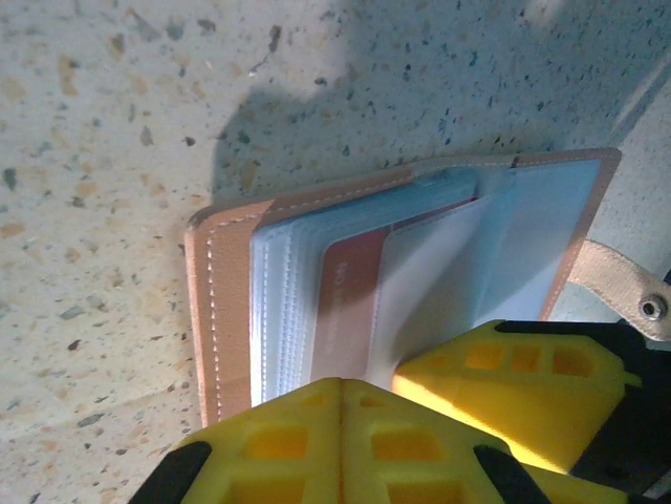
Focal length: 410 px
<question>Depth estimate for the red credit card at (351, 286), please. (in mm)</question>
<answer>100 millimetres</answer>
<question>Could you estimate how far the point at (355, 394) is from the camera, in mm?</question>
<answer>81 millimetres</answer>
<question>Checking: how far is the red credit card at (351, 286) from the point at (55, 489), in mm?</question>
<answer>77 millimetres</answer>
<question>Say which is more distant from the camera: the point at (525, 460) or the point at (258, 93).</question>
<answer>the point at (525, 460)</answer>
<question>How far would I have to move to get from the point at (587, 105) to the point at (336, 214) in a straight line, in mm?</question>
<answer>130 millimetres</answer>
